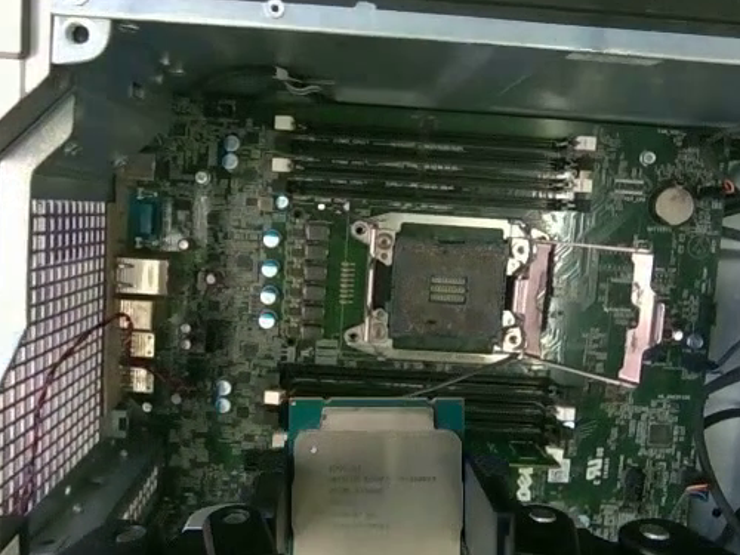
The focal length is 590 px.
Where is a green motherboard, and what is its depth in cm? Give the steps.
Position in the image: (265, 202)
Edges: (156, 302), (709, 331)
Size in the image = sqrt((709 - 156)^2 + (331 - 302)^2) = 554 px
Real size ≈ 29.0 cm
Depth = focal length * real size / size in the image = 590 * 29.0 / 554 = 30.9 cm
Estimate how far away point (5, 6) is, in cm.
14.7
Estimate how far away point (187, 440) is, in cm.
31.1
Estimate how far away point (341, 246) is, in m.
0.305
